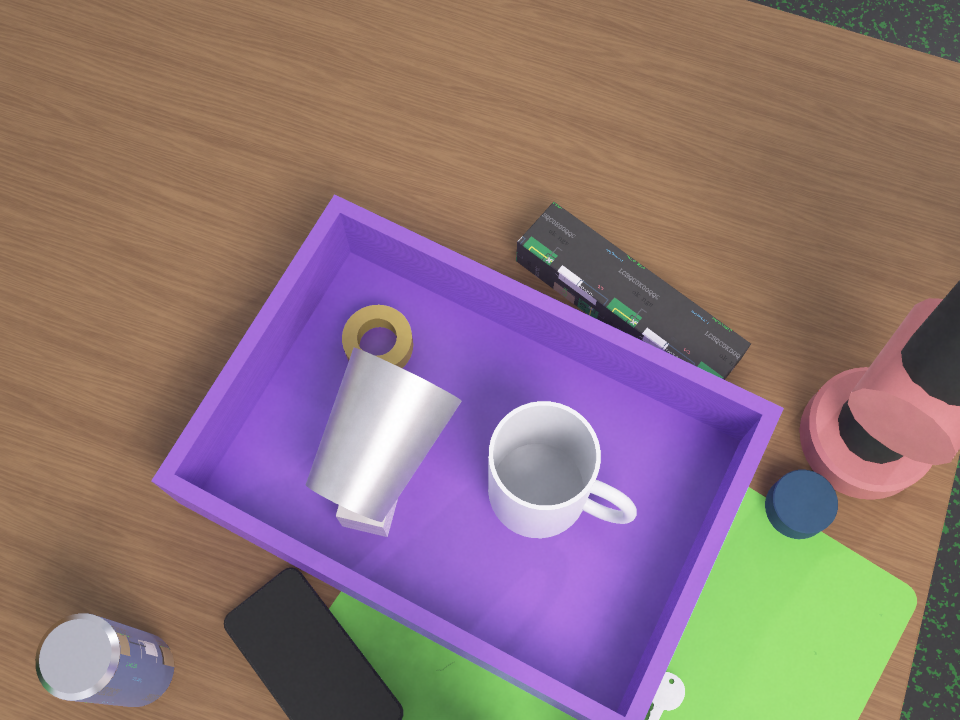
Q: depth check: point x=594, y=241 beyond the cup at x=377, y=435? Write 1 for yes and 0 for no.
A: 1
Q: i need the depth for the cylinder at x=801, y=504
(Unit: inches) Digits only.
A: 31.8
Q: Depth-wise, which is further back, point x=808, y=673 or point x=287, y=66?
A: point x=287, y=66
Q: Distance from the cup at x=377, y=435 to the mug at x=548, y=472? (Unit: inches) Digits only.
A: 6.6
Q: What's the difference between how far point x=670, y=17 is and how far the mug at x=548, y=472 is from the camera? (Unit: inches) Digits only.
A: 6.0
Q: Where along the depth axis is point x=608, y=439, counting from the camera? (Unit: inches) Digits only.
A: 33.5
